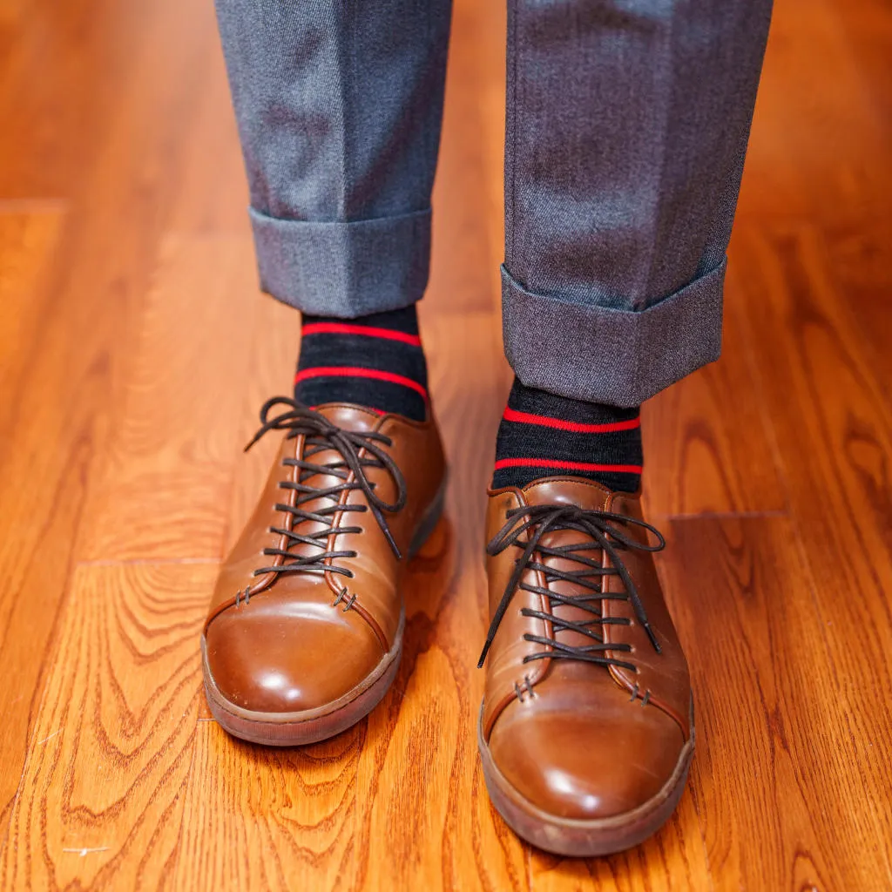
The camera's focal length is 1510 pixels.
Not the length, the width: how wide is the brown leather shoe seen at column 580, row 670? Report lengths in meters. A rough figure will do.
0.10

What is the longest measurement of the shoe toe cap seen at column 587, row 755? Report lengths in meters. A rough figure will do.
0.09

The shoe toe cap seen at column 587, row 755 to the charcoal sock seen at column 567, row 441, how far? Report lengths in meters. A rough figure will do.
0.18

